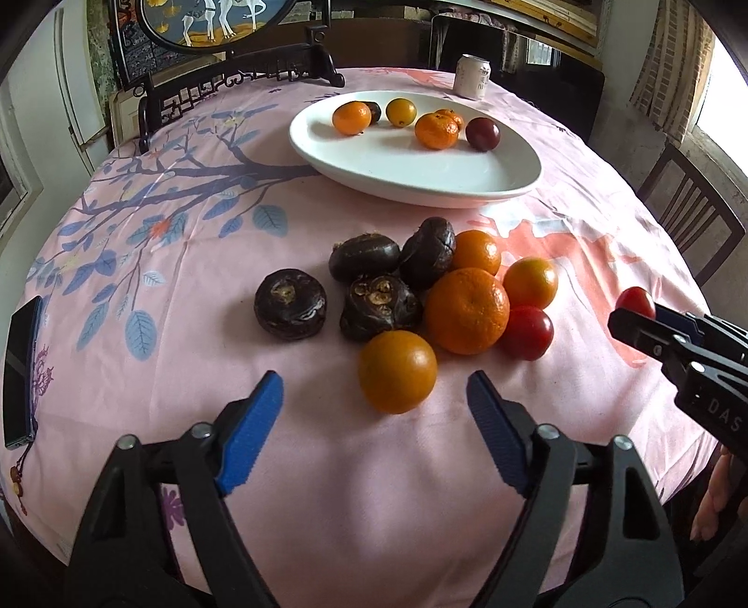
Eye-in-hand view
What are the camera-frame x, y, z coordinates of the large mandarin, in centimetres? The axes are x right, y down, z forward.
Answer:
(4.4, 0.7, 13.1)
Assuming the axes x right, y down, z forward, what is the location of the small orange citrus in centimetres relative to the camera?
Answer:
(1.0, 3.1, 11.6)
